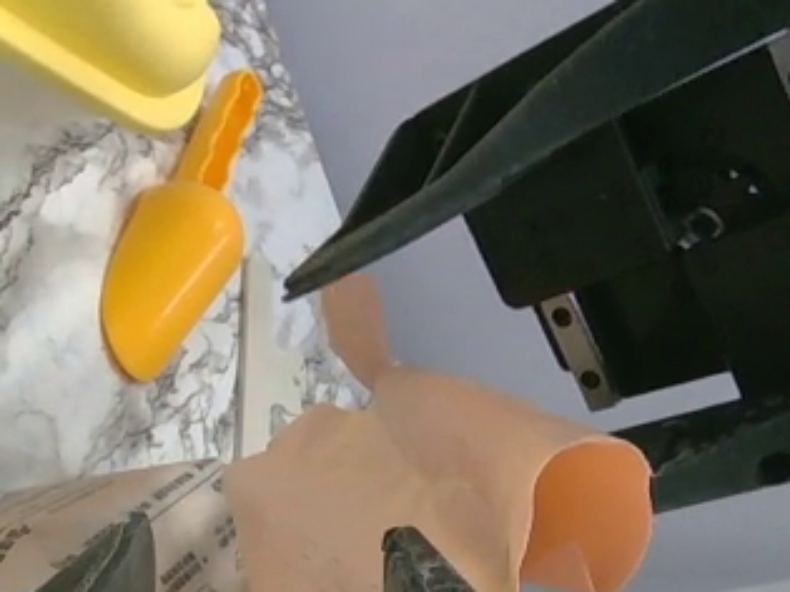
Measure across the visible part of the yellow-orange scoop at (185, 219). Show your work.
Physical size ≈ 5.7 cm
Opposite edges: (146, 191), (239, 259)
Size in pixels = √((239 - 146)² + (259 - 191)²) = 115 px
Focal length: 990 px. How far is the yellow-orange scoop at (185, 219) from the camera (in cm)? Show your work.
Distance from the camera = focal length × physical size / size in pixels = 990 × 5.7 / 115 = 49.1 cm
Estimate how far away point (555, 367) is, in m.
0.835
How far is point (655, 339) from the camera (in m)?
0.273
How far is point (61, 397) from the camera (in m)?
0.419
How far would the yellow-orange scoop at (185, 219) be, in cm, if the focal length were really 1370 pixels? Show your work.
Distance from the camera = focal length × physical size / size in pixels = 1370 × 5.7 / 115 = 67.9 cm
